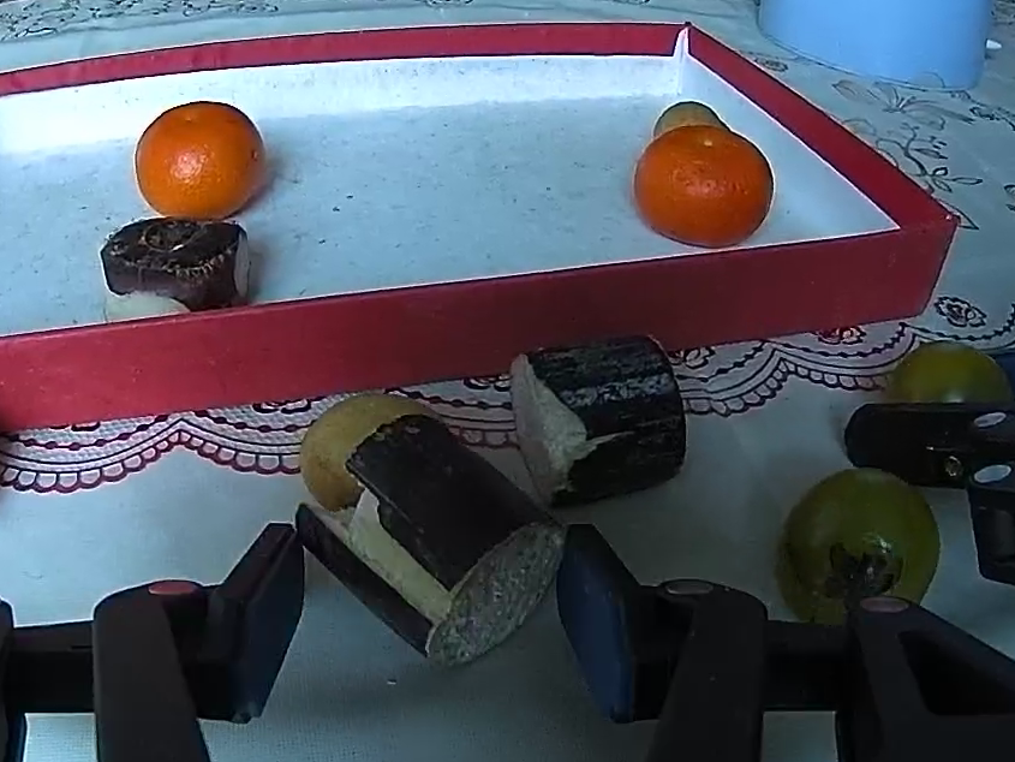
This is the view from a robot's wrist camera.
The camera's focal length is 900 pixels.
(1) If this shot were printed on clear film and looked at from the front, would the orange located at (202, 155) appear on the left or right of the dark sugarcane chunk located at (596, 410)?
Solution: left
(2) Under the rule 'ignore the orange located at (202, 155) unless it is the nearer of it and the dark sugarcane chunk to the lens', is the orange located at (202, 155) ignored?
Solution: yes
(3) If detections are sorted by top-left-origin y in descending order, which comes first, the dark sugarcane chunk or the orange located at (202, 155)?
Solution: the dark sugarcane chunk
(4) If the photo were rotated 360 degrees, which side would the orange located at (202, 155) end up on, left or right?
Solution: left
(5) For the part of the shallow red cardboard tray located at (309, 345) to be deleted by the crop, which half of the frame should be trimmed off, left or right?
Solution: left
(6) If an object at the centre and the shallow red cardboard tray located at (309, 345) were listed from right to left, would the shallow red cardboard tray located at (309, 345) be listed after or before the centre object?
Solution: after
